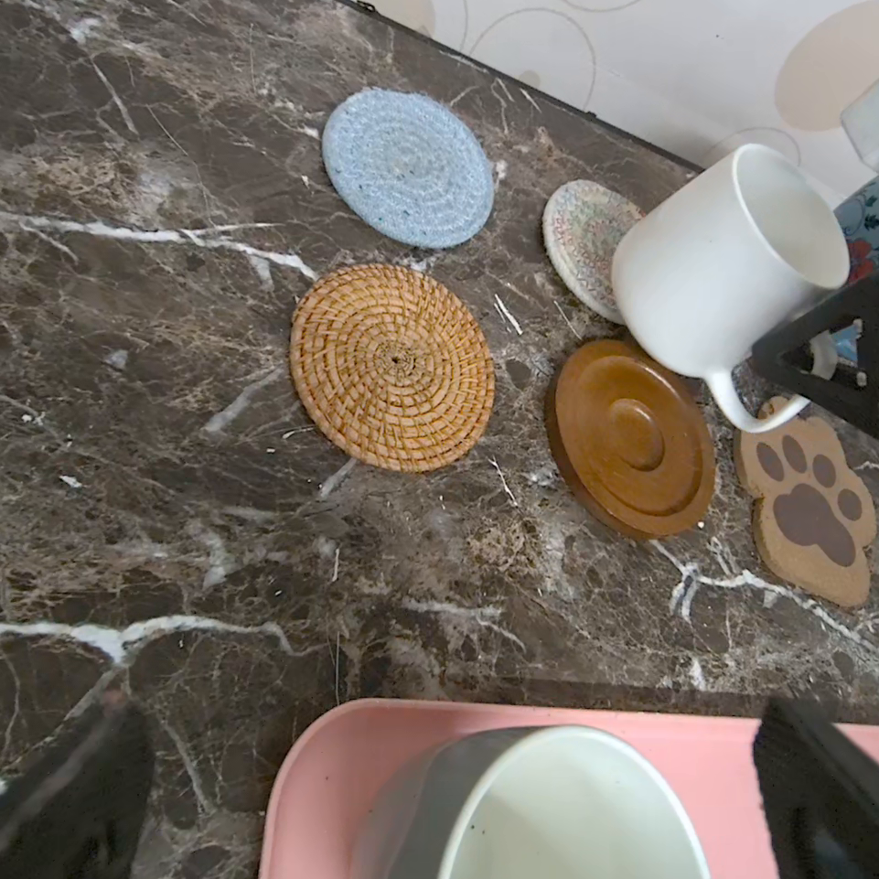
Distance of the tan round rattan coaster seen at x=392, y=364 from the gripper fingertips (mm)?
219mm.

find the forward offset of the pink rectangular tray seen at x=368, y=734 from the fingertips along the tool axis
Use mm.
91mm.

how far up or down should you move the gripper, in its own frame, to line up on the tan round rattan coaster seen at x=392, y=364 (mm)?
37mm down.

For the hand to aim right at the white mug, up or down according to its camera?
Up.

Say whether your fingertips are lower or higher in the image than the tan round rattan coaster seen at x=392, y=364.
Lower.

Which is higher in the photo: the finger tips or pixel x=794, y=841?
The finger tips.

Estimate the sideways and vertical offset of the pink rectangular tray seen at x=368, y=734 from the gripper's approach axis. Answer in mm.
31mm left, 123mm down.

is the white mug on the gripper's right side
Yes.

